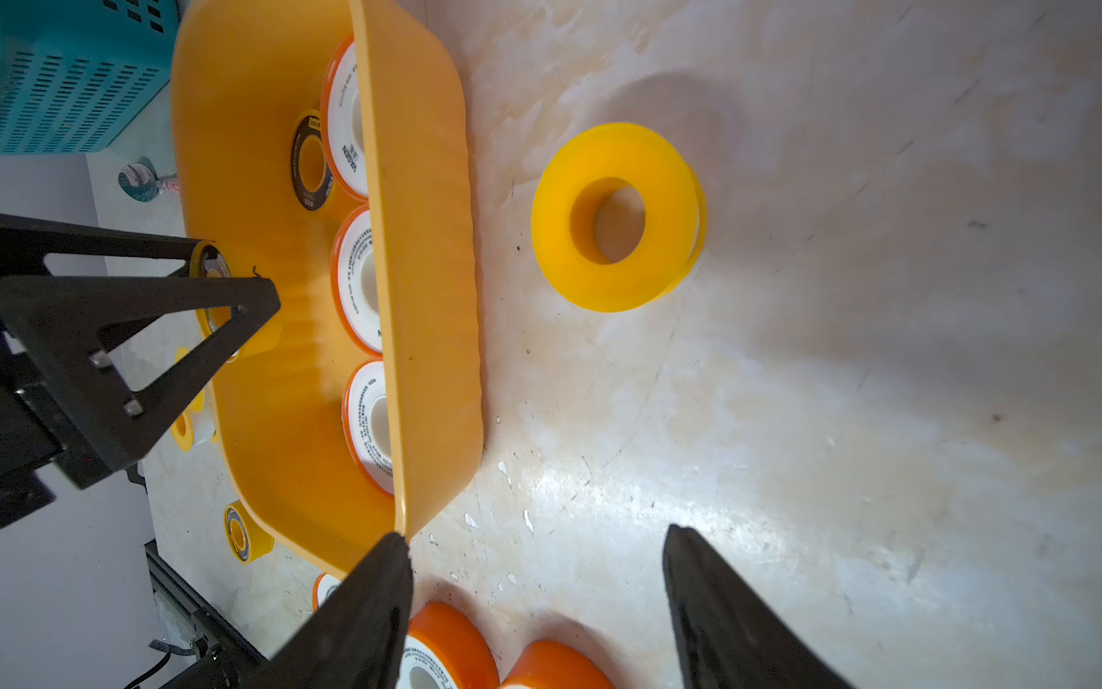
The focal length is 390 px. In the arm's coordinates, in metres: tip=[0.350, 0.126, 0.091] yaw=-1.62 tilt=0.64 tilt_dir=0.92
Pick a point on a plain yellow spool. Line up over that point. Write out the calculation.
Plain yellow spool: pixel (551, 250)
Spot straight below the gripper: (642, 445)
Offset right in the picture ≈ -0.028 m
Offset up in the picture ≈ 0.074 m
Picture right, in the arm's axes = (cos(yaw), sin(yaw)) = (cos(-1.62), sin(-1.62)) = (-0.049, -0.999)
Picture up, in the arm's axes = (-sin(yaw), cos(yaw)) = (0.999, -0.049)
Move = offset right × picture right + offset up × picture up = -0.028 × (-0.049, -0.999) + 0.074 × (0.999, -0.049) = (0.075, 0.024) m
Target = tip + move = (0.350, 0.126) + (0.075, 0.024) = (0.425, 0.150) m
Length of the move = √(0.075² + 0.024²) = 0.079 m
Already lined up (within 0.02 m)? 0.079 ≥ 0.02, so no
